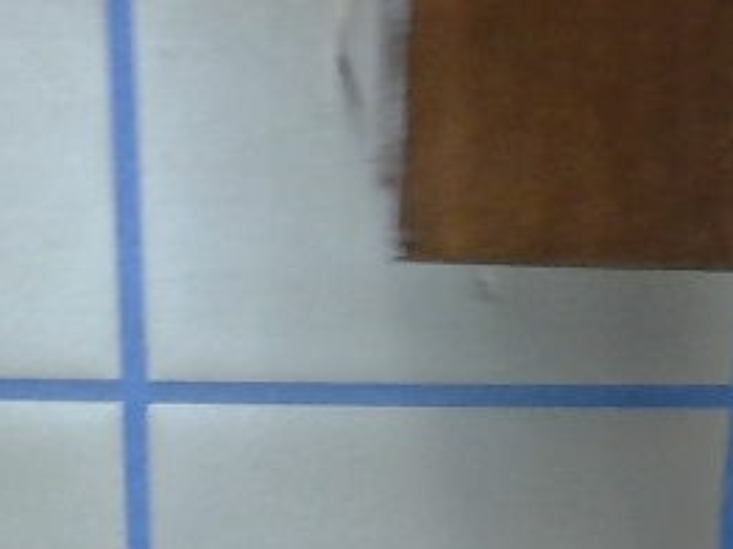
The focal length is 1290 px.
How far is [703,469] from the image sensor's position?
1.806ft

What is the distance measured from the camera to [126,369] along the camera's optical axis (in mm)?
516

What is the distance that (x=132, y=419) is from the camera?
52.4 cm

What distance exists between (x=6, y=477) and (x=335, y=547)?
0.458 feet

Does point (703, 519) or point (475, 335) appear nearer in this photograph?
point (475, 335)

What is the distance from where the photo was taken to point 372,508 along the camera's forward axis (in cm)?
54.5

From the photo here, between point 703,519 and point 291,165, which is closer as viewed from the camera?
point 291,165

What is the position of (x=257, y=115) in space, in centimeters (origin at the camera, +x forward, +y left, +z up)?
(48.6, 4.1, 6.0)

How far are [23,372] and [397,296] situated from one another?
6.02 inches

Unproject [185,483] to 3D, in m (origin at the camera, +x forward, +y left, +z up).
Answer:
(0.535, 0.075, -0.086)

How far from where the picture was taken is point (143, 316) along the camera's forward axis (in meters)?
0.51

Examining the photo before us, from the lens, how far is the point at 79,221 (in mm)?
494

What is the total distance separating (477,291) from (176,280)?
0.12 metres

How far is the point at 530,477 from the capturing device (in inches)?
21.50

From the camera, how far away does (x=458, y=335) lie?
52.3 cm

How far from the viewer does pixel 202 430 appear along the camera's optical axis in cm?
52.8

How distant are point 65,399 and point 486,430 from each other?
0.17 m

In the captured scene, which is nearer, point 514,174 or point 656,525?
point 514,174

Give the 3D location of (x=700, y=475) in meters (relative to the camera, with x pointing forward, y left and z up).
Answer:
(0.551, -0.132, -0.080)

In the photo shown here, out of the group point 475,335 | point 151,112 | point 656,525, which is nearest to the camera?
point 151,112

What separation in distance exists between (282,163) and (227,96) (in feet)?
0.11

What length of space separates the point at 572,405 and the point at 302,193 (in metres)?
0.14

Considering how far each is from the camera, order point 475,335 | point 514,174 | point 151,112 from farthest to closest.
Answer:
1. point 475,335
2. point 151,112
3. point 514,174
